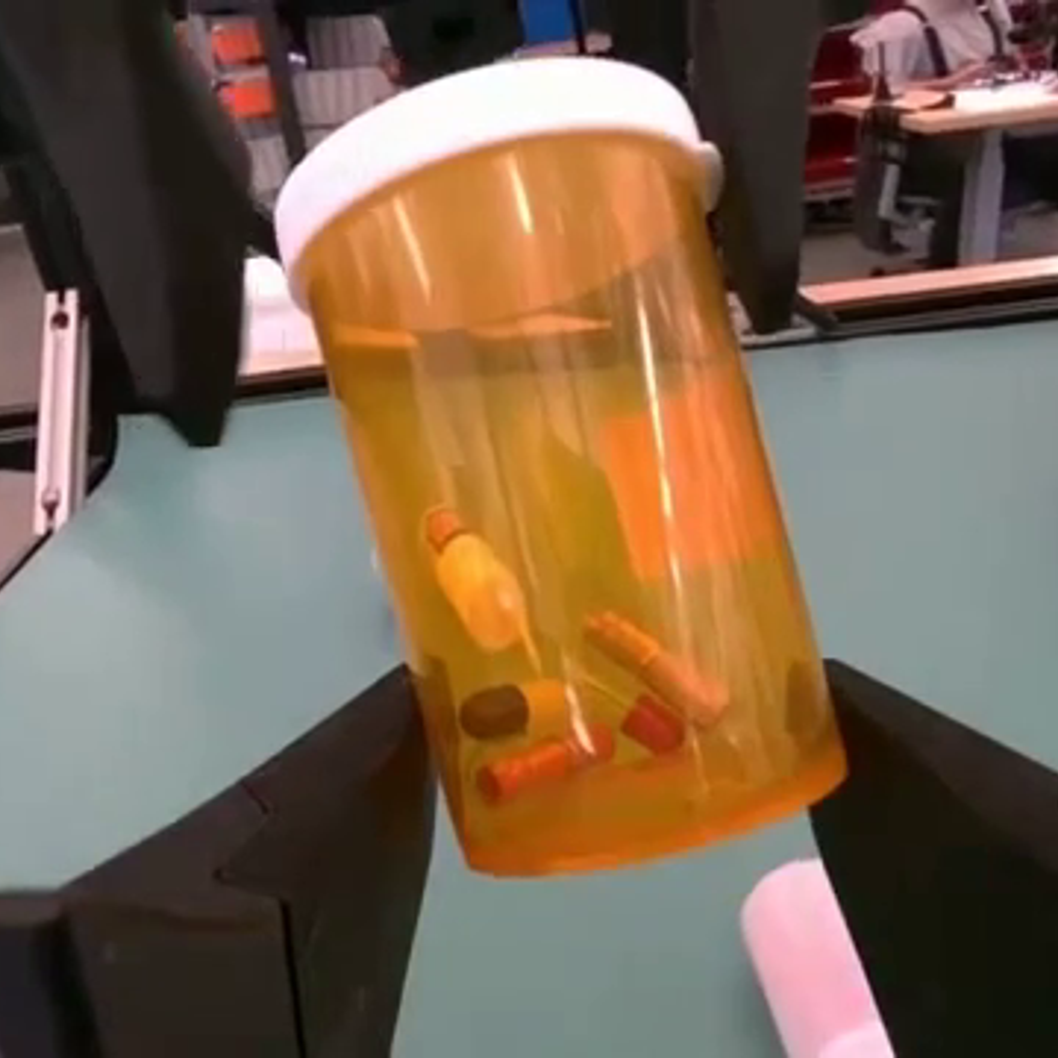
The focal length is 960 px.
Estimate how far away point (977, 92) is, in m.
2.267
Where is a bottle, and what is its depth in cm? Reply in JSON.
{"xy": [506, 289], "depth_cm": 8.2}
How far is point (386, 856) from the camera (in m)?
0.081
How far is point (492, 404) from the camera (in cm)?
8.4
